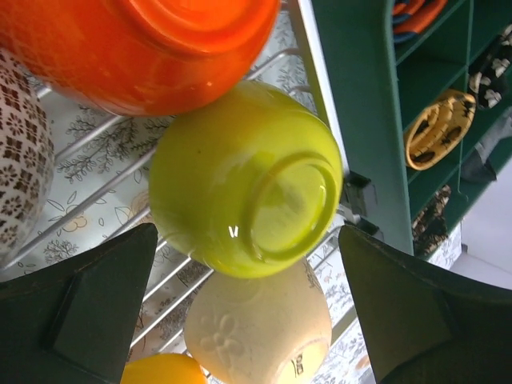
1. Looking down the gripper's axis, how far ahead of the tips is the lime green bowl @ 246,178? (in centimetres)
approximately 0.9 centimetres
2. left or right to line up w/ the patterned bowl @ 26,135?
left
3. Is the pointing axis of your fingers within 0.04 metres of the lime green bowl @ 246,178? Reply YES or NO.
YES
